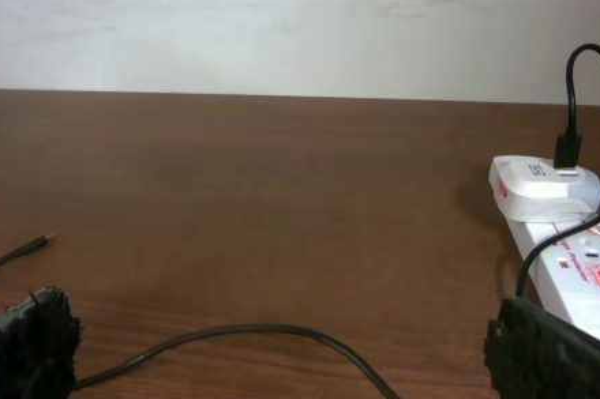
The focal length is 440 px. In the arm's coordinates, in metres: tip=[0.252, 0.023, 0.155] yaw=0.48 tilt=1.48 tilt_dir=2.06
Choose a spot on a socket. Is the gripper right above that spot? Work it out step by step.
Socket: pixel (597, 283)
Where the gripper would land: below the picture
Offset right in the picture ≈ 0.195 m
Offset up in the picture ≈ 0.140 m
Picture right, in the arm's axes = (cos(yaw), sin(yaw)) = (cos(0.48), sin(0.48)) = (0.887, 0.462)
Picture up, in the arm's axes = (-sin(yaw), cos(yaw)) = (-0.462, 0.887)
Move = offset right × picture right + offset up × picture up = 0.195 × (0.887, 0.462) + 0.140 × (-0.462, 0.887) = (0.108, 0.214) m
Goal = tip + move = (0.252, 0.023) + (0.108, 0.214) = (0.360, 0.237) m
Length of the move = √(0.108² + 0.214²) = 0.240 m
Lined up (within 0.02 m)? 0.240 ≥ 0.02, so no
